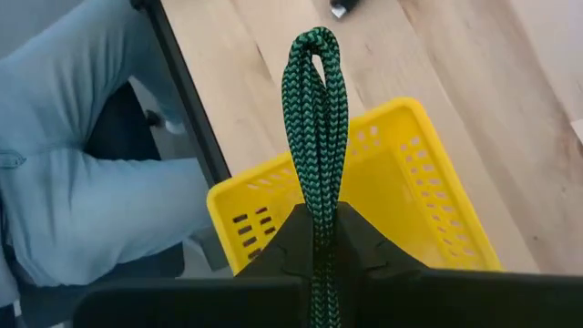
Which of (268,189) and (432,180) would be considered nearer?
(432,180)

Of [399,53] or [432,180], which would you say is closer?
[432,180]

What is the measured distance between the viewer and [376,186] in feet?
0.60

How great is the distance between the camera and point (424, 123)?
0.413ft

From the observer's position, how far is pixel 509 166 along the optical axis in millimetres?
166

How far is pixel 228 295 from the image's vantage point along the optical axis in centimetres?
3.5

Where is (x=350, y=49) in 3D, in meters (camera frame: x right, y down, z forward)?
(0.040, -0.076, 0.191)

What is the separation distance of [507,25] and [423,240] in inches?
5.21

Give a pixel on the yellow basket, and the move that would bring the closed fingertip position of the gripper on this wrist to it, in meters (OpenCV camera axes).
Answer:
(400, 173), offset (0.057, -0.014, 0.071)

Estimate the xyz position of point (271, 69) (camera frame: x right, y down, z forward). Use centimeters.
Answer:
(-1.3, -6.8, 20.7)

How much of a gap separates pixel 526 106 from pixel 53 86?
65.6 centimetres

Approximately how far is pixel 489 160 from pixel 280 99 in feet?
0.44

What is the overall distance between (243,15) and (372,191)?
15.3 cm

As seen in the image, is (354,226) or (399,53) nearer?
(354,226)

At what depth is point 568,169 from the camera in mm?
158

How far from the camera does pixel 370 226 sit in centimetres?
8.5

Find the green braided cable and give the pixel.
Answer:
(315, 137)

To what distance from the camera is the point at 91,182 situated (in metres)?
0.47

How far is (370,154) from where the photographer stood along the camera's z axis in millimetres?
184
